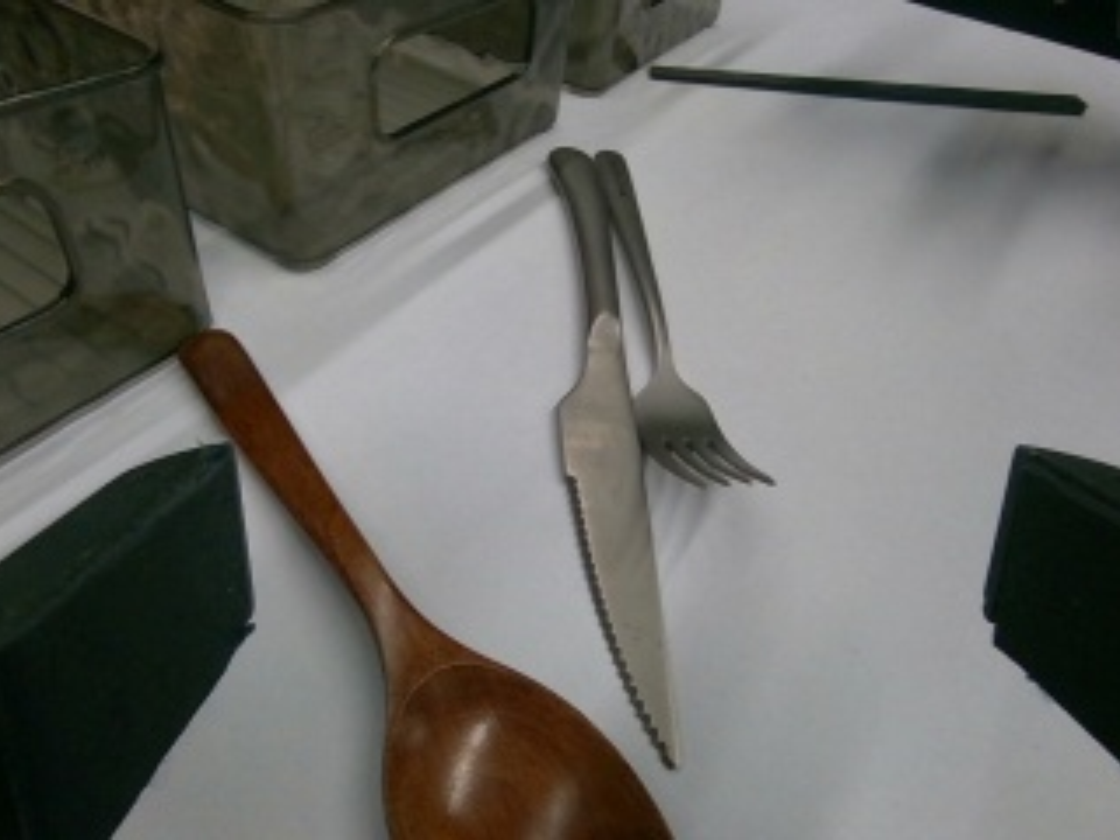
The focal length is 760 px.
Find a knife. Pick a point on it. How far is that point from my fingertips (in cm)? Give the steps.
Where the fingertips would meet: pixel (614, 470), depth ≈ 11.4 cm
Knife: pixel (596, 446), depth ≈ 20.1 cm
Ahead = object depth - fingertip depth = 20.1 - 11.4 = 8.7 cm
Right of the fingertips ≈ 0.3 cm
Down from the fingertips ≈ -0.1 cm
Total distance = sqrt(ahead^2 + right^2 + down^2) = sqrt(8.7^2 + 0.3^2 + (-0.1)^2) = 8.7 cm
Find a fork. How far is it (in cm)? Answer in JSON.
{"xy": [687, 446], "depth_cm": 20.4}
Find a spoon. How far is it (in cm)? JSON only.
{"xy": [505, 771], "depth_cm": 13.0}
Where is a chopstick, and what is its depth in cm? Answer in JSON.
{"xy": [852, 89], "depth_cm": 39.1}
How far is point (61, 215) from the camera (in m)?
0.16
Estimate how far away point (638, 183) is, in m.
0.30
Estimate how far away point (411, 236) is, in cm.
26.0
